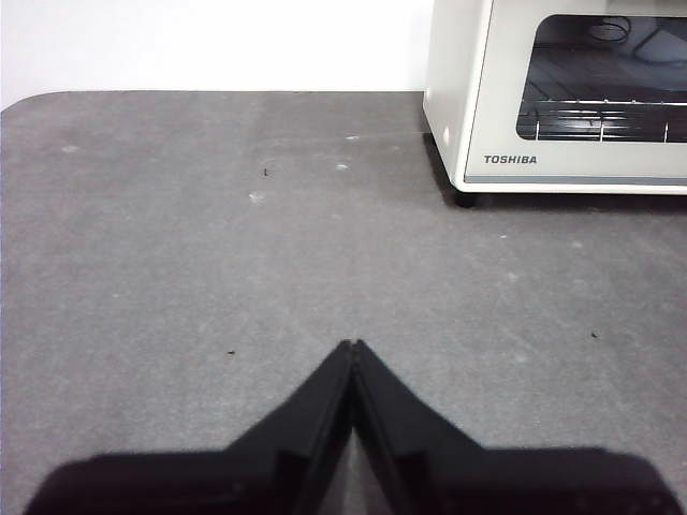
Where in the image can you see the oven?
(557, 97)

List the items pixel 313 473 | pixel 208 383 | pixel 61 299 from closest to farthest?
pixel 313 473
pixel 208 383
pixel 61 299

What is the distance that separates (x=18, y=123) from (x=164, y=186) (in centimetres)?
26.6

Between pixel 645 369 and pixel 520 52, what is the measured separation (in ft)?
0.72

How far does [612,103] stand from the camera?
36.0 centimetres

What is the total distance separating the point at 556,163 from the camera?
38.3 cm

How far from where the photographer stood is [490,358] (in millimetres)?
278

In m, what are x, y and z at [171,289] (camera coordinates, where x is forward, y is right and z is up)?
(0.322, -0.119, -0.021)

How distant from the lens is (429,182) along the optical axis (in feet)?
1.52

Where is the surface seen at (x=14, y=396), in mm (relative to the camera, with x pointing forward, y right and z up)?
(248, -171, -70)

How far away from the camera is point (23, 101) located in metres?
0.64

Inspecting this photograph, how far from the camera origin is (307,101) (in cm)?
65.5

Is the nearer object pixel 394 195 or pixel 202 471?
pixel 202 471

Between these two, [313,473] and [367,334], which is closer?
[313,473]

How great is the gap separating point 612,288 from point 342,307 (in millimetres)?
186

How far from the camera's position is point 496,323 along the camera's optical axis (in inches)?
11.90

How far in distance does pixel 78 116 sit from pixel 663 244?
24.70 inches

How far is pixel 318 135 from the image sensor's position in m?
0.56
